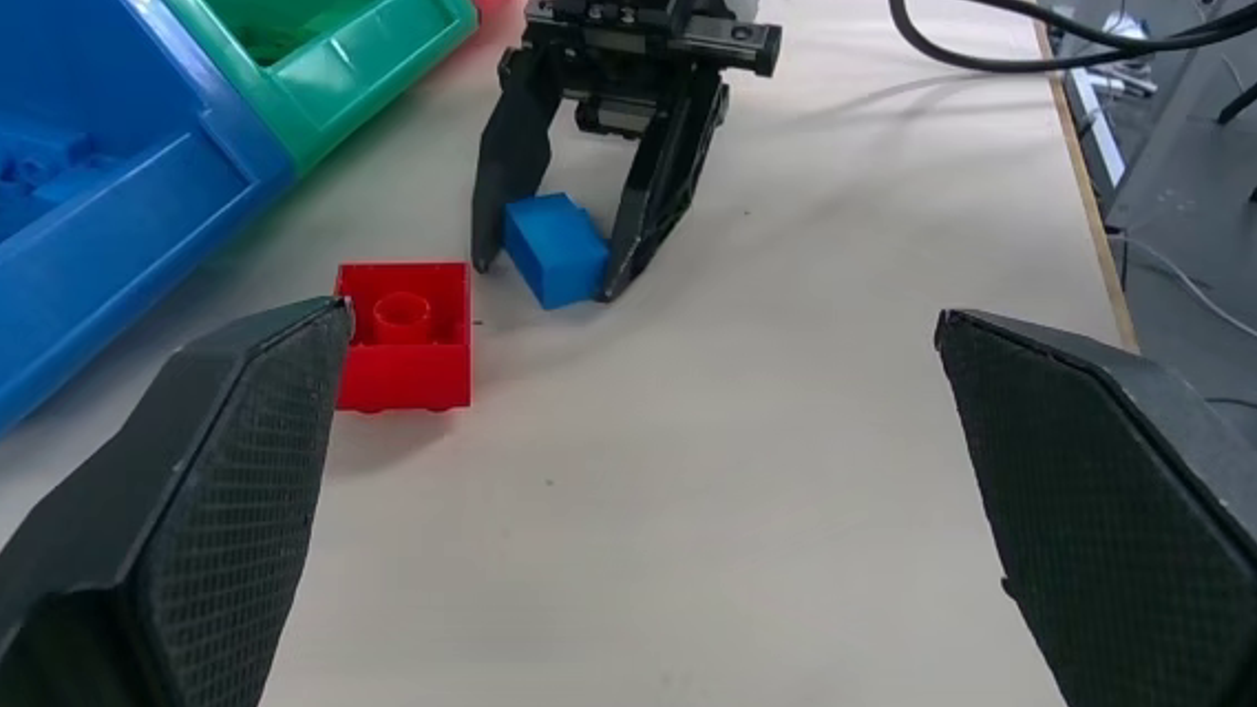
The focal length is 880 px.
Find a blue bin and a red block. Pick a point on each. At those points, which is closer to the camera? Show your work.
Blue bin: pixel (71, 153), depth ≈ 22.3 cm
Red block: pixel (412, 345), depth ≈ 18.4 cm
Depths: 18.4 < 22.3
Answer: red block
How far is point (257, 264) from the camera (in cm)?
24.0
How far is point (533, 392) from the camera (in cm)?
20.9
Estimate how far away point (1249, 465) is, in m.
0.065
